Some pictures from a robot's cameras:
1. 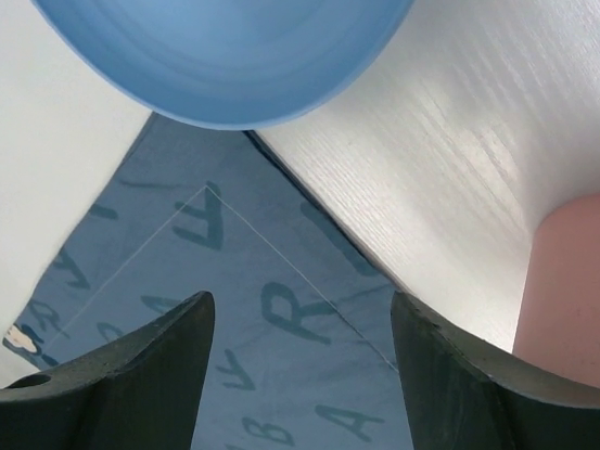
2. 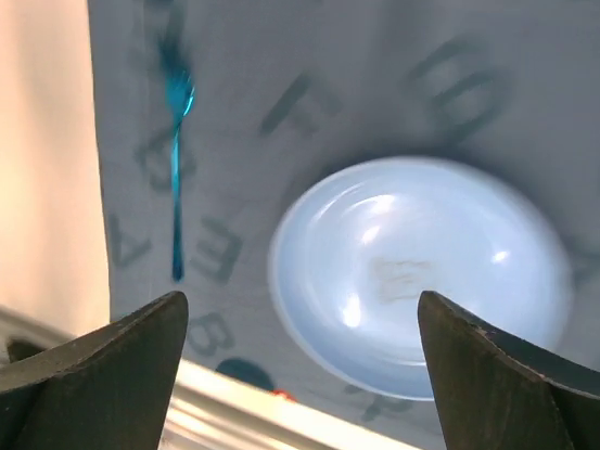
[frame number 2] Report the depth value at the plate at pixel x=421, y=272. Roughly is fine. 31 cm
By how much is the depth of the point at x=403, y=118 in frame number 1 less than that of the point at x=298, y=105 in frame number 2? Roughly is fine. 10 cm
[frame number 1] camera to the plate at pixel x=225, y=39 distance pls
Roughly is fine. 20 cm
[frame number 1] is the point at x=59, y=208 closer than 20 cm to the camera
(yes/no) No
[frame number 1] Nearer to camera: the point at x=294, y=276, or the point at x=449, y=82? The point at x=449, y=82
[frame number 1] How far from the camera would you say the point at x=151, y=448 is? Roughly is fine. 9 cm
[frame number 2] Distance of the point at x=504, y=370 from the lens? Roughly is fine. 8 cm
